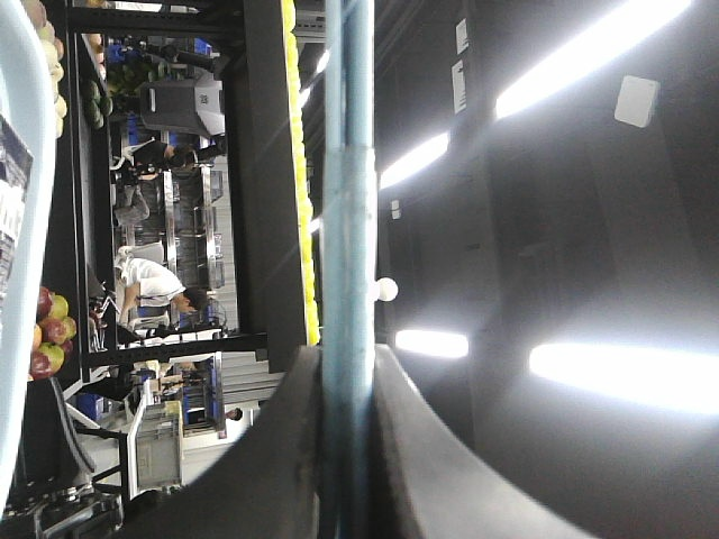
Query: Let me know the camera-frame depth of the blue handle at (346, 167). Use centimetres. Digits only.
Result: 9.5
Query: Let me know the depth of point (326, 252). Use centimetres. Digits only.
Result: 9.6
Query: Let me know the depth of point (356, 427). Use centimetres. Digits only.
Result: 10.3
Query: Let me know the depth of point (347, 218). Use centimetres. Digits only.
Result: 9.5
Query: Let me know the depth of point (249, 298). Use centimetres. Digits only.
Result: 201.9
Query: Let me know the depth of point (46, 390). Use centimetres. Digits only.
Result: 36.0
